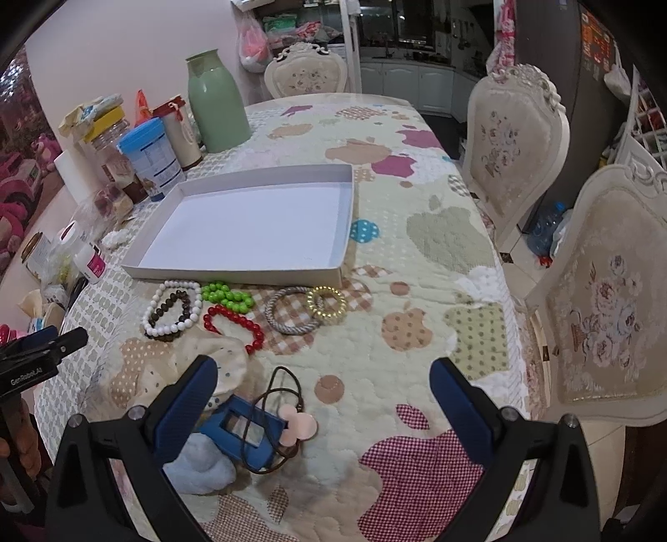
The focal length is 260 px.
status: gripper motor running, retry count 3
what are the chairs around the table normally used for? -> they're for people to sit on.
40 centimetres — is the spot at (298, 425) closer than that to the camera? Answer yes or no. -> yes
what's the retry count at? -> 3 retries
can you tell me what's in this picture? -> a gripper reaches over a table with a patchwork-style cloth, where there are beaded bracelets, hair ties, a shallow white box and some jars and bottles, with ornate chairs around it and a kitchen behind.
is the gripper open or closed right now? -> it's open
